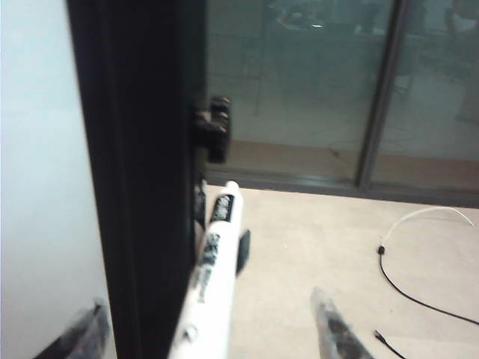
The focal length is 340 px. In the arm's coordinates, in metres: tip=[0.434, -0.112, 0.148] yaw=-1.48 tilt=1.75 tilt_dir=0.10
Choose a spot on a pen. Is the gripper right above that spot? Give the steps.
Pen: pixel (211, 278)
Going straight down, the gripper lands at: (212, 310)
Gap right in the image ≈ -0.001 m
Gap up in the image ≈ 0.012 m
Image right, in the arm's axes = (cos(yaw), sin(yaw)) = (cos(-1.48), sin(-1.48)) = (0.091, -0.996)
Image up, in the arm's axes = (-sin(yaw), cos(yaw)) = (0.996, 0.091)
Move = gap right * image right + gap up * image up = -0.001 * (0.091, -0.996) + 0.012 * (0.996, 0.091) = (0.012, 0.002) m
New position = tip + move = (0.434, -0.112) + (0.012, 0.002) = (0.446, -0.110) m
Length of the move = sqrt(0.012^2 + 0.002^2) = 0.012 m
Lined up (within 0.02 m)? 0.012 < 0.02, so yes
